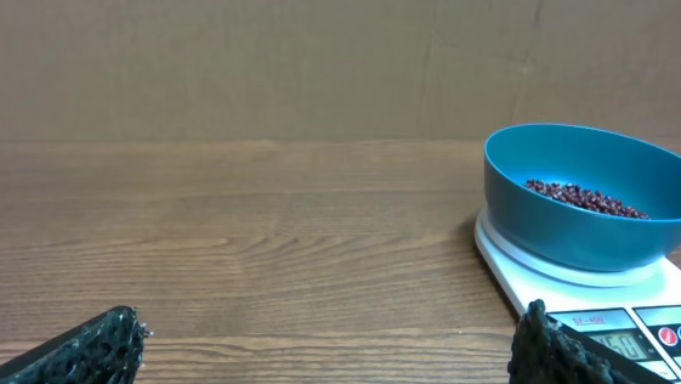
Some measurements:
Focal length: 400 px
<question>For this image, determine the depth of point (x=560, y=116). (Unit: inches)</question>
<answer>24.5 inches.</answer>
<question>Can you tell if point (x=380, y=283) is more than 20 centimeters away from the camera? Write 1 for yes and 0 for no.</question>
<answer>1</answer>
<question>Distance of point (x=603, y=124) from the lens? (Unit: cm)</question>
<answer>63.4 centimeters.</answer>
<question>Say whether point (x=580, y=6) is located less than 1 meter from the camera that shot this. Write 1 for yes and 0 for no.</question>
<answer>1</answer>
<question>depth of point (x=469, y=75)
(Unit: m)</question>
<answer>0.583 meters.</answer>
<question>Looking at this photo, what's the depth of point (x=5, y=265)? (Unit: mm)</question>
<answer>355 millimeters.</answer>
